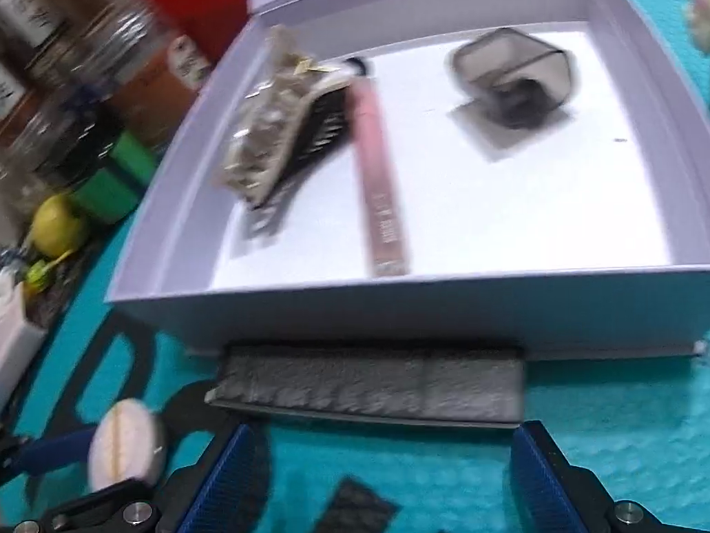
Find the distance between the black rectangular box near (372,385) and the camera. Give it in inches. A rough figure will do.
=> 5 inches
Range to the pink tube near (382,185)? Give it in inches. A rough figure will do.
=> 7 inches
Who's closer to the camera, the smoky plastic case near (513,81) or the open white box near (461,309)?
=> the open white box
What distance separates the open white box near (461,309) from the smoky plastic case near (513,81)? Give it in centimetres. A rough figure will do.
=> 11 centimetres
